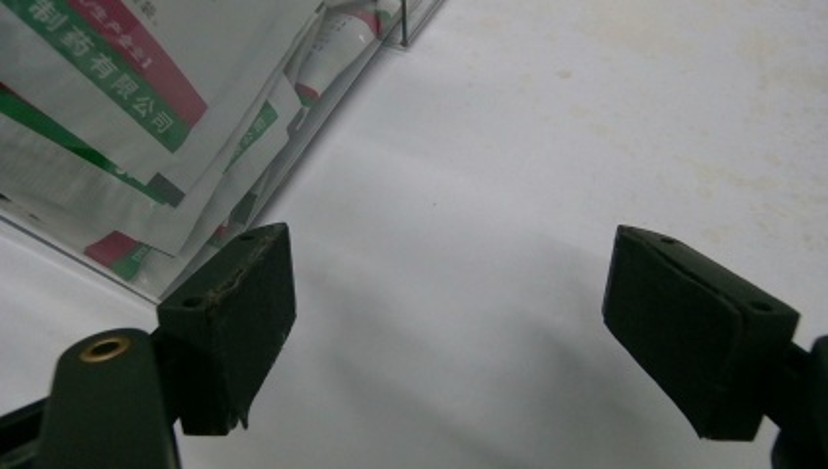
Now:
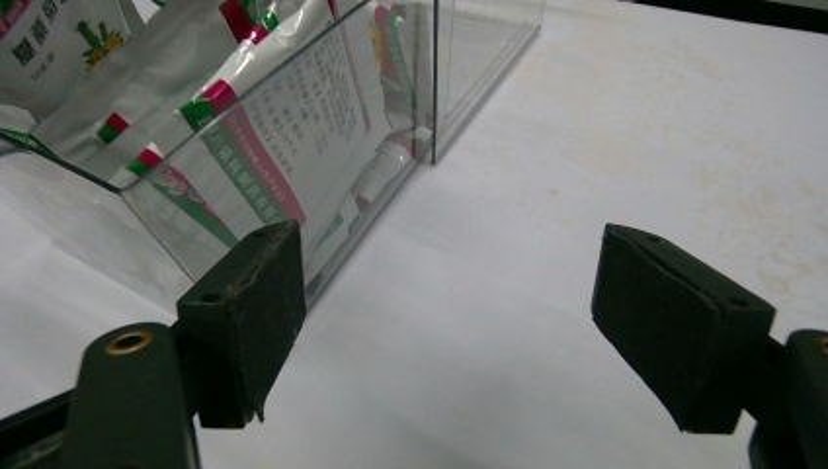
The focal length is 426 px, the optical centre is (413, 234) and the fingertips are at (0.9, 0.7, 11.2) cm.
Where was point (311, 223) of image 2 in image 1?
[220, 113]
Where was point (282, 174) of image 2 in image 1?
[145, 28]
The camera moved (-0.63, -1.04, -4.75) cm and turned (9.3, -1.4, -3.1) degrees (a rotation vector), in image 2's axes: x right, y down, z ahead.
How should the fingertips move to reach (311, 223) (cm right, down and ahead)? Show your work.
Same point in image 1: (220, 113)
Lens distortion: small
With the camera's turn undone = (220, 113) rotated by (-9.3, 1.4, 3.1) degrees = (243, 176)
Parallax in x = 243 - 311 = -68 px
Pixels from centre = 243 - 413 = -170 px
Depth = (focal length * move right - pixels from centre * move ahead) / parallax = (426 * (-0.63) - (-170) * (-4.75)) / (-68) = (-268.38 - 807.5) / (-68) = -1075.88 / (-68) = 15.8 cm
Right of the camera = (x - centre x) * depth / focal length = (311 - 413) * 15.8 / 426 = -3.8 cm
Down from the camera = (y - centre y) * depth / focal length = (223 - 234) * 15.8 / 426 = -0.4 cm
Offset = (right, down, depth) - fingertips = (-3.8, -0.4, 15.8) - (0.9, 0.7, 11.2) = (-4.7, -1.1, 4.6) cm
Between the fingers? no
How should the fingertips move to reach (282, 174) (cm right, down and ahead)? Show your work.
Same point in image 1: (145, 28)
Lens distortion: small
With the camera's turn undone = (145, 28) rotated by (-9.3, 1.4, 3.1) degrees = (184, 97)
Parallax in x = 184 - 282 = -98 px
Pixels from centre = 184 - 413 = -229 px
Depth = (focal length * move right - pixels from centre * move ahead) / parallax = (426 * (-0.63) - (-229) * (-4.75)) / (-98) = (-268.38 - 1087.75) / (-98) = -1356.13 / (-98) = 13.8 cm
Right of the camera = (x - centre x) * depth / focal length = (282 - 413) * 13.8 / 426 = -4.2 cm
Down from the camera = (y - centre y) * depth / focal length = (174 - 234) * 13.8 / 426 = -1.9 cm
Offset = (right, down, depth) - fingertips = (-4.2, -1.9, 13.8) - (0.9, 0.7, 11.2) = (-5.1, -2.6, 2.6) cm
Between the fingers? no
